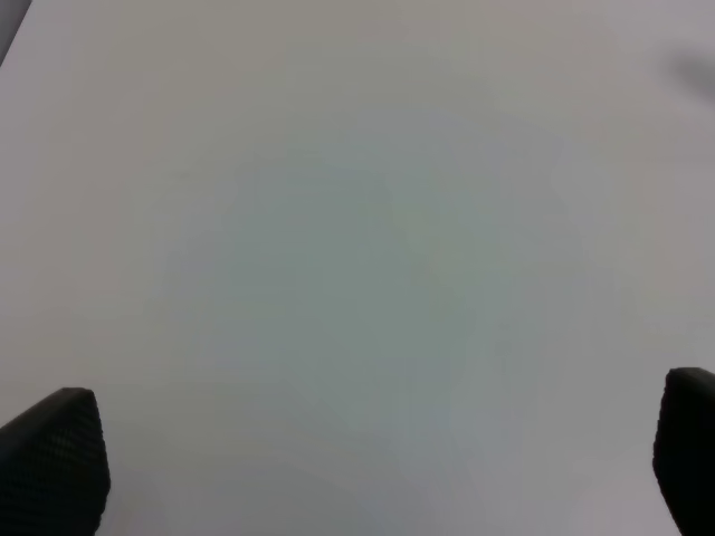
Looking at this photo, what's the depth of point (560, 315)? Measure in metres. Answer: 0.412 m
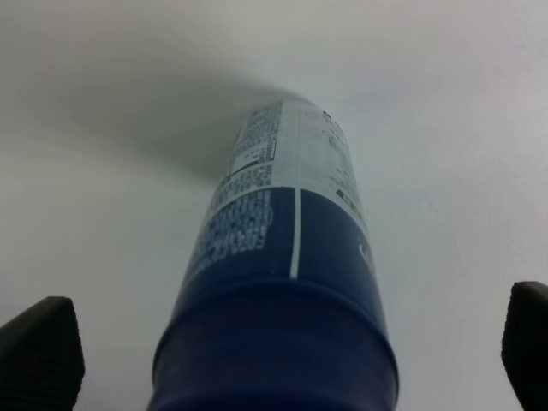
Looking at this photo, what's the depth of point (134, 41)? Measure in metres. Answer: 0.211 m
